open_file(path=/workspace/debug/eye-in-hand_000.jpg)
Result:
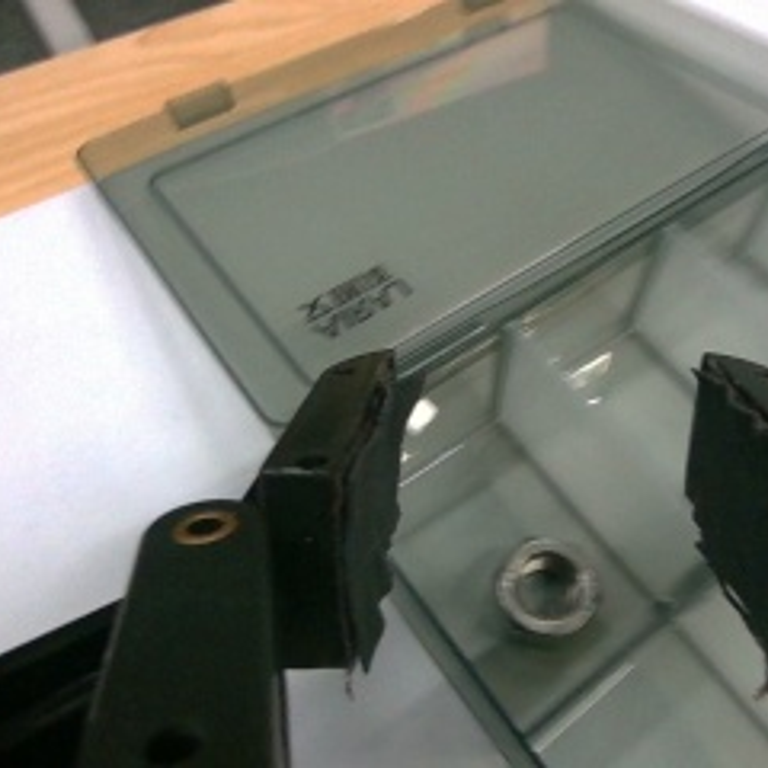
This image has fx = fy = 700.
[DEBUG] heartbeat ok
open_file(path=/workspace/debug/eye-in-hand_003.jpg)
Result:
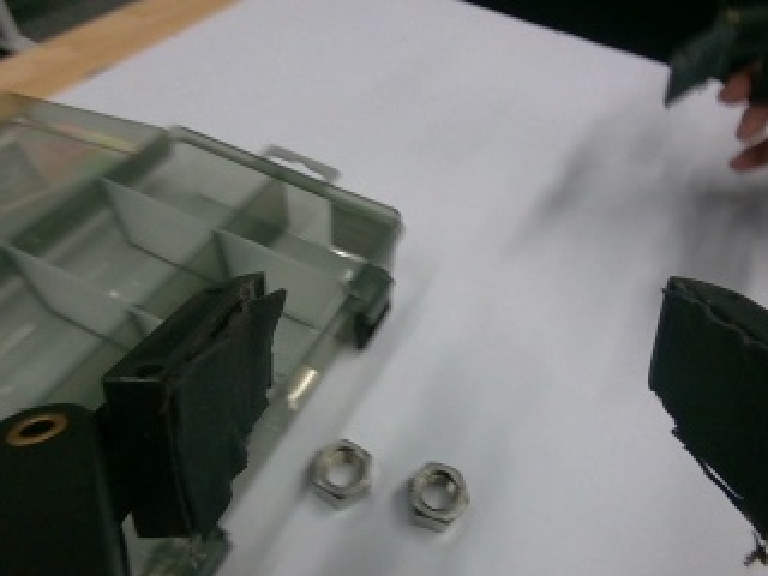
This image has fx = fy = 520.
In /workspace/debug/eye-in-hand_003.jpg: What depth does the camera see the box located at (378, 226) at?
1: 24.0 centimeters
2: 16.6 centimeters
1
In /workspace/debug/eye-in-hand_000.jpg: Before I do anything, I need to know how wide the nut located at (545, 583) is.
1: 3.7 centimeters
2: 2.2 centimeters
2
